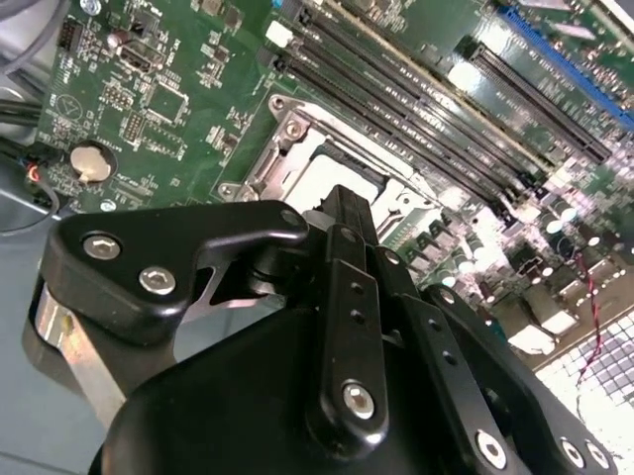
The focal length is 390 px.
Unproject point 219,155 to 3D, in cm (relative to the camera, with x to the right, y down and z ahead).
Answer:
(-4.9, -4.1, 20.3)

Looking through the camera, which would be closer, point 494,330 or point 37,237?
point 37,237

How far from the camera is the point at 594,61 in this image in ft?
0.45

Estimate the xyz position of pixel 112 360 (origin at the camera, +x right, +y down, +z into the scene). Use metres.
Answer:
(-0.034, 0.021, 0.066)

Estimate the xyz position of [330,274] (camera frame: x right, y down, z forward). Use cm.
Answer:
(0.4, 0.9, 9.4)

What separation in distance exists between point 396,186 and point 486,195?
0.05 metres

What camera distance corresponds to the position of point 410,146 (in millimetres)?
195

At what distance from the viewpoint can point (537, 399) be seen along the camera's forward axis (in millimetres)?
85

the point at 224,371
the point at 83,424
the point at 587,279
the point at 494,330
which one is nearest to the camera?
the point at 224,371

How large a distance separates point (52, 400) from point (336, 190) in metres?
0.14

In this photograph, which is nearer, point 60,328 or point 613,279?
point 60,328

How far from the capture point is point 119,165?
8.15 inches

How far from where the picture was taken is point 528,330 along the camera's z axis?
0.23 m

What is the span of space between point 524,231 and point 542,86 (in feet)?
0.27

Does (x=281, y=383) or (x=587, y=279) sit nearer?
(x=281, y=383)

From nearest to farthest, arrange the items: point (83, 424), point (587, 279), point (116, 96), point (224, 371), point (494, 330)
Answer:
point (224, 371) < point (83, 424) < point (116, 96) < point (587, 279) < point (494, 330)

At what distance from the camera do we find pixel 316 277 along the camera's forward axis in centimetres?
10.4

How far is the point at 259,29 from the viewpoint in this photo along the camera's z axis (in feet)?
0.56

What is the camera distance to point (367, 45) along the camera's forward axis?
169mm

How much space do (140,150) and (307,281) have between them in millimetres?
139

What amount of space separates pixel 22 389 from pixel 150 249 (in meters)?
0.13

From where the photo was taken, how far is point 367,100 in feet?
0.60
